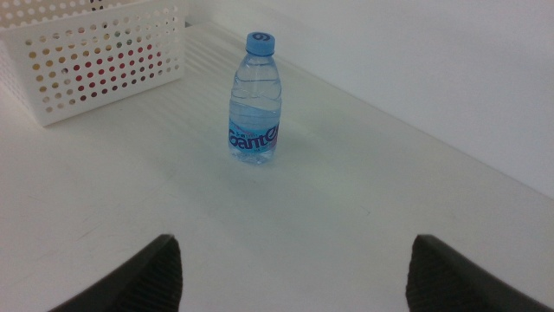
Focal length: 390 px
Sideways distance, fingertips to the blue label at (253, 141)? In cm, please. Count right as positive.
-3.8
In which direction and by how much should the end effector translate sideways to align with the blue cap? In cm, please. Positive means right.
-2.5
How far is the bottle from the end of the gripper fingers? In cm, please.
34.9
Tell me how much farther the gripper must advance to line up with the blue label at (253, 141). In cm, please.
36.1
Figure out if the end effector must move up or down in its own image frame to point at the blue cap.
up
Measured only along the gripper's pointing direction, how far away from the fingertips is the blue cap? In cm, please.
33.3
